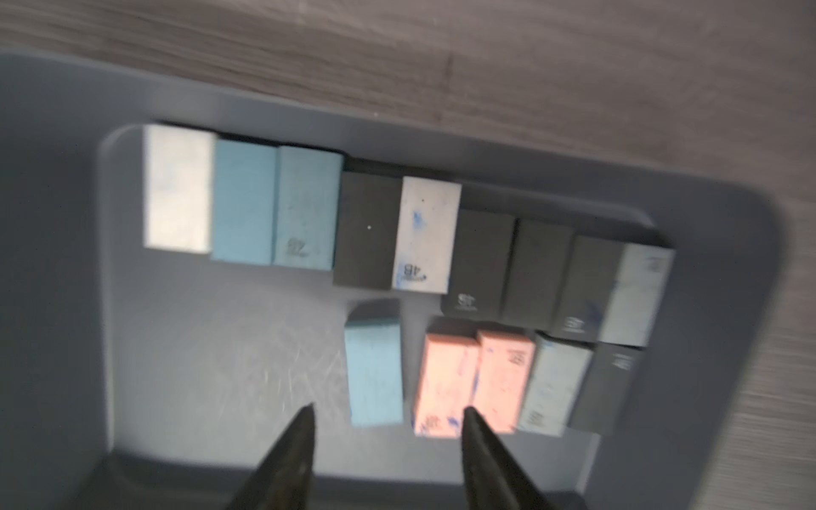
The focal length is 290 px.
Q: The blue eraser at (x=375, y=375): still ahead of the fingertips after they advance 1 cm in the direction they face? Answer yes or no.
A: yes
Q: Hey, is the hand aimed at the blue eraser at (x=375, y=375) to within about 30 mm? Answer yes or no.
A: yes
